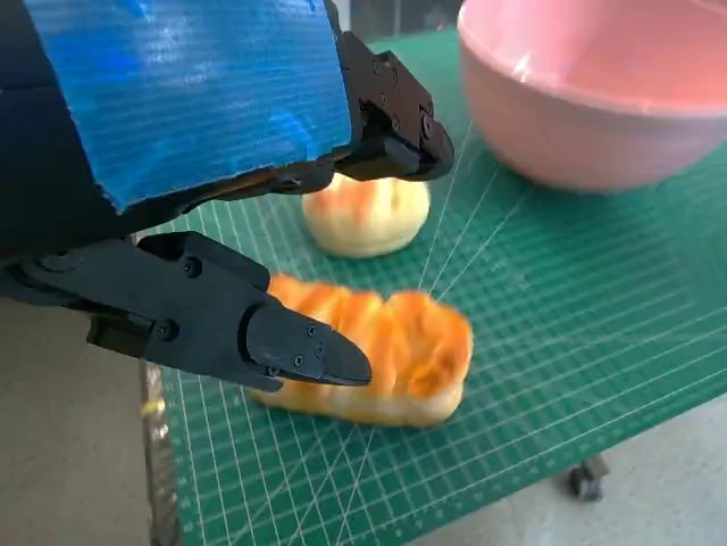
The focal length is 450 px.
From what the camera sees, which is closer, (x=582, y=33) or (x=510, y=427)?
(x=510, y=427)

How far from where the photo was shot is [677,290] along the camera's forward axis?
0.271 m

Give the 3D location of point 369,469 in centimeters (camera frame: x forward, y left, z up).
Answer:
(20.2, -0.4, -8.8)

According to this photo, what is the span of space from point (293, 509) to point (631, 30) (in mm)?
399

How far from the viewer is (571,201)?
0.320m

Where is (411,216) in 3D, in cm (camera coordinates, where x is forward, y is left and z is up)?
(26.6, -3.0, 3.5)

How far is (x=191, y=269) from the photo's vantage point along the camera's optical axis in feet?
0.290

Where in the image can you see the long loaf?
(379,353)

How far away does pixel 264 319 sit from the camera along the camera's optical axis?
0.099m

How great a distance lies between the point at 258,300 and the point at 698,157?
283 mm

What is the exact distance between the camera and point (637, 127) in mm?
231

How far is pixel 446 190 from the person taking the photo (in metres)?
0.325

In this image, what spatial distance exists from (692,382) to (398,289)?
0.536 ft

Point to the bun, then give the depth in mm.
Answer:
(366, 214), 256 mm

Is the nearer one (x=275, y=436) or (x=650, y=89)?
(x=275, y=436)

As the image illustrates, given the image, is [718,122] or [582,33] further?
[582,33]

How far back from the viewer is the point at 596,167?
26.6 centimetres

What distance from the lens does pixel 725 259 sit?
287 millimetres

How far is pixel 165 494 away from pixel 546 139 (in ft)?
0.893
